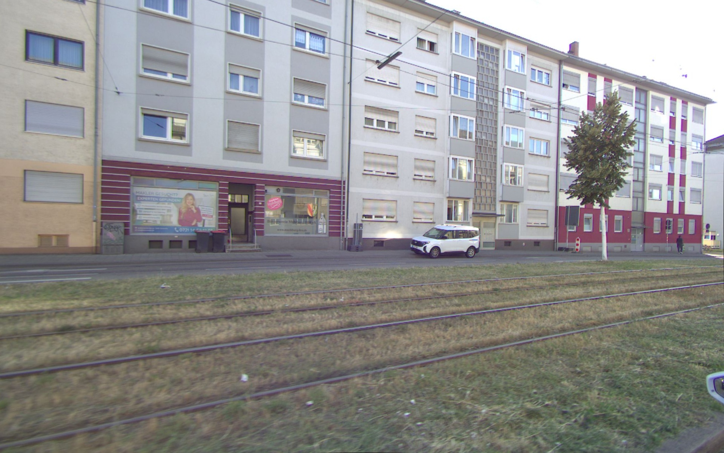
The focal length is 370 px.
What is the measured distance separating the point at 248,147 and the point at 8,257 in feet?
35.2

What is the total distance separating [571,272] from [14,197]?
849 inches

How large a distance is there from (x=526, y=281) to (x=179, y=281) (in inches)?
369

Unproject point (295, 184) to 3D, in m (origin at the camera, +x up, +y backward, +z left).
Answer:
(2.44, -20.79, 3.88)

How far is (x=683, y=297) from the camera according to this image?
867 cm

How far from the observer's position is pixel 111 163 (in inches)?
655

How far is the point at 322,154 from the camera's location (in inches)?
852

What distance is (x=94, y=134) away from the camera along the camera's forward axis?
16.3m

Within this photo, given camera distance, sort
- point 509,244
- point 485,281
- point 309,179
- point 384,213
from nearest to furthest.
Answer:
point 485,281 < point 309,179 < point 384,213 < point 509,244

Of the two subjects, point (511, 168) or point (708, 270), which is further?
point (511, 168)

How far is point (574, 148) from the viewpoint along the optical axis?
1934 cm

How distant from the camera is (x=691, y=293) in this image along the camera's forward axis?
9.13 m

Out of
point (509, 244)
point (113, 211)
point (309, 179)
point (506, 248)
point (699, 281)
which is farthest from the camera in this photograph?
point (509, 244)

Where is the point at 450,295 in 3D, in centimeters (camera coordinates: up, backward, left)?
(-140, -816, -188)

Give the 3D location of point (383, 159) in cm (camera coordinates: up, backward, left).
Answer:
(429, -2361, -119)

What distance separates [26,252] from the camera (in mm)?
15275

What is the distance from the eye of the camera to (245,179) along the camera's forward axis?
767 inches

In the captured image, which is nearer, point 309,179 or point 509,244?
point 309,179

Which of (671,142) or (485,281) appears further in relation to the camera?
(671,142)

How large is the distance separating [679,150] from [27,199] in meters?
53.3

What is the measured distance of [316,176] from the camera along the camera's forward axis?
21391mm

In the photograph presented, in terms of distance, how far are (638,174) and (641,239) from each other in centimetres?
622

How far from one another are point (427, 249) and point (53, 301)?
1693 cm
